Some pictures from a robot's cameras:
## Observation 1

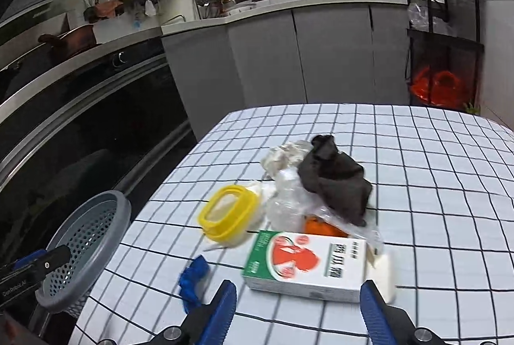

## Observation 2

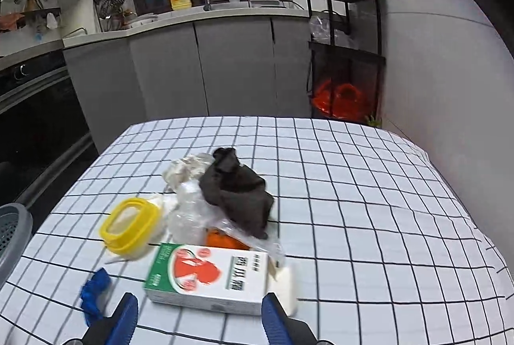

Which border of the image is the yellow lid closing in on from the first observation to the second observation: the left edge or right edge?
left edge
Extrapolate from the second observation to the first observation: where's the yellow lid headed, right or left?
right
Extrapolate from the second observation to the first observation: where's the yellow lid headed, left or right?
right
